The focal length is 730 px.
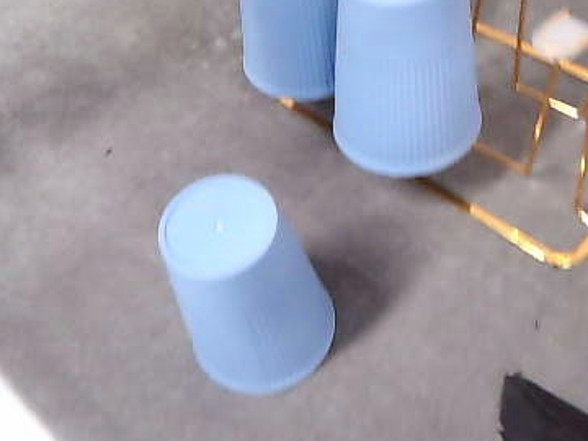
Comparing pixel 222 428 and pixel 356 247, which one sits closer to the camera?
pixel 222 428

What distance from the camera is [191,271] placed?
32.2cm

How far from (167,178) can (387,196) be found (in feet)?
0.48

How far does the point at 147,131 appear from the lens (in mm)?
518

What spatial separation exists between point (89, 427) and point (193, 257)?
14.2 centimetres

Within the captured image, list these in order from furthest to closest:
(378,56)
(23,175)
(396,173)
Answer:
1. (23,175)
2. (396,173)
3. (378,56)

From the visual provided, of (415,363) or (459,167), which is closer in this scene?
(415,363)

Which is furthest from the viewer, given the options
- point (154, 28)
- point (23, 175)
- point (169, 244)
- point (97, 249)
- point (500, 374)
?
point (154, 28)

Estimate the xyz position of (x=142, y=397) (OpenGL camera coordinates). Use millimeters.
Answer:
(-84, -99, -406)

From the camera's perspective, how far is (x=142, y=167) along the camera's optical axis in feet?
1.64

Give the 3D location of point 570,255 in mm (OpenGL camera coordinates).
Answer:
(151, -19, -415)

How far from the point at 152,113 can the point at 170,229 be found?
213 millimetres

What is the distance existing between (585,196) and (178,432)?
26.5cm

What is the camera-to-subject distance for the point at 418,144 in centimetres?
39.4

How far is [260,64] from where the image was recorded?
447 mm

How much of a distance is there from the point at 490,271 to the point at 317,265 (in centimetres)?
9.7

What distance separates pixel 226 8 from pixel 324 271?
253mm

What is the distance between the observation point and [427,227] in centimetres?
44.0

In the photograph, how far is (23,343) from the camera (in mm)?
438

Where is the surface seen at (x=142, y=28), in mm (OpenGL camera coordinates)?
(-120, 152, -579)

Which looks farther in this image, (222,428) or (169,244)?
(222,428)

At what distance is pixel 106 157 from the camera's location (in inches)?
20.13

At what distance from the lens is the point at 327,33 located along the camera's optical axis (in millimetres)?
422
